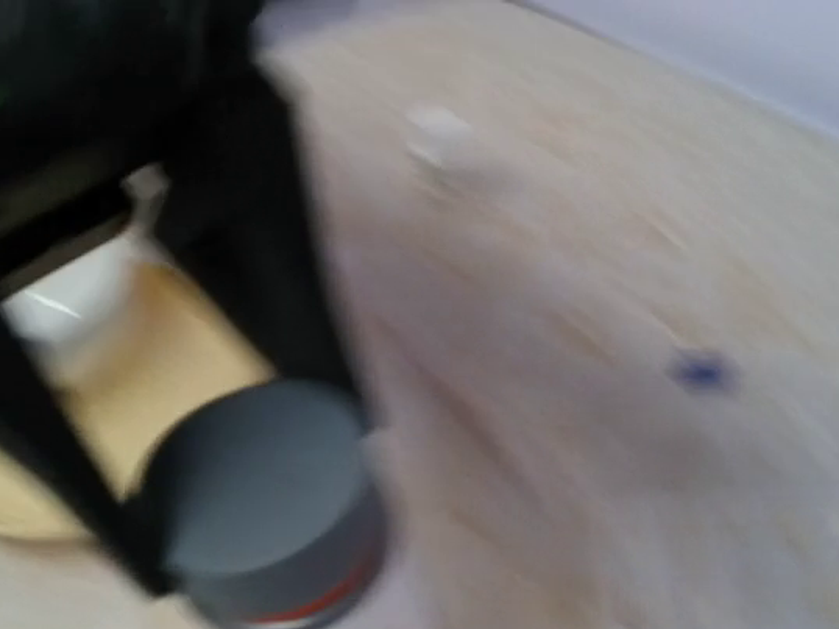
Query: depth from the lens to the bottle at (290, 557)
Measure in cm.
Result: 13.8
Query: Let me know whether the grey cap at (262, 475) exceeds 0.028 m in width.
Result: Yep
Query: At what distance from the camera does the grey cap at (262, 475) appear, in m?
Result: 0.152
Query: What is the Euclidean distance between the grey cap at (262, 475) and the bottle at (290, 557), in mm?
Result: 20
